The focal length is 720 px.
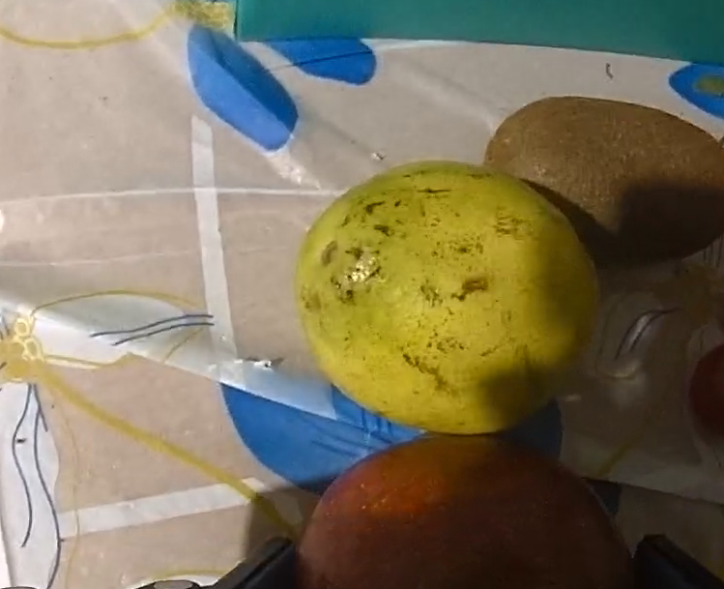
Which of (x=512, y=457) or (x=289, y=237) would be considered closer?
(x=512, y=457)

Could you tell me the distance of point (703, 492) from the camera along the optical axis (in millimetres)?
179

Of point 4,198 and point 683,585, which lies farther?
point 4,198

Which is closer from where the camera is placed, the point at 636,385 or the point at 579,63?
the point at 636,385

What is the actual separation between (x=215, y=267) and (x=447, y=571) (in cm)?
10.5

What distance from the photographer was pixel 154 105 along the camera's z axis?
0.647 feet

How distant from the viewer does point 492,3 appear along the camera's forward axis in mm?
206

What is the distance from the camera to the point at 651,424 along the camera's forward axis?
18.5 centimetres

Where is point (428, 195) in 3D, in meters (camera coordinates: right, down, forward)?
(0.012, -0.019, 0.135)

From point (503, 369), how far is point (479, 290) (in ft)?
0.05

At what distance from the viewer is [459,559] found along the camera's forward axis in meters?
0.11

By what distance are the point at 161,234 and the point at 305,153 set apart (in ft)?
0.15

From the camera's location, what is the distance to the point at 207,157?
7.65 inches

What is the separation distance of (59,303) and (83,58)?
0.08 meters

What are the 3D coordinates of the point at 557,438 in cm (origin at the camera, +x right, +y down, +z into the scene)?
(5.0, 3.7, 17.8)

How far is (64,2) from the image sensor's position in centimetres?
20.6

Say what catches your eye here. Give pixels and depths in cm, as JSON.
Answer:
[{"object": "yellow-green pear", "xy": [447, 298], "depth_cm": 12.8}, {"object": "dark red apple", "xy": [466, 588], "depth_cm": 10.4}]

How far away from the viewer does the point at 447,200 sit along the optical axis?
13.4cm
